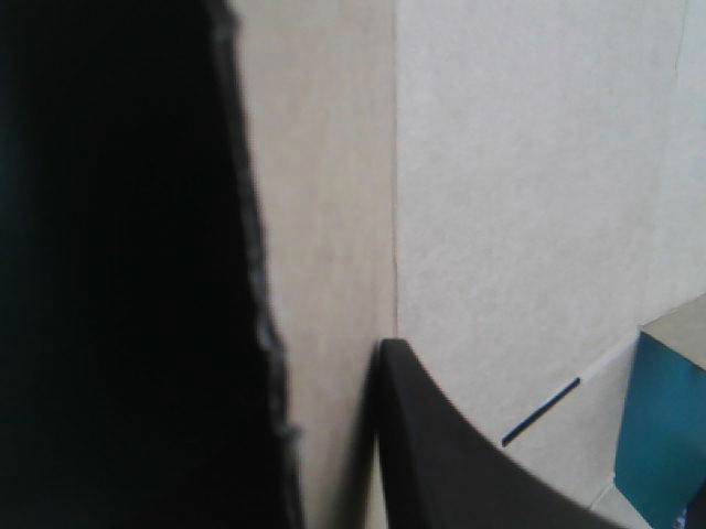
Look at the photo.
Along the camera's viewing axis, the board at pixel (496, 165) is 6.8 inches out.
The picture puts the point at (410, 280) at a depth of 6.2 inches.
The depth gap between the point at (453, 42) and the farther point at (504, 424) is 2.7 inches.
Of the point at (513, 298) and the point at (485, 173), the camera is closer to the point at (485, 173).
The point at (685, 69) lies at roughly 9.9 inches from the camera.
Looking through the camera, the point at (391, 28) is about 5.2 inches away.
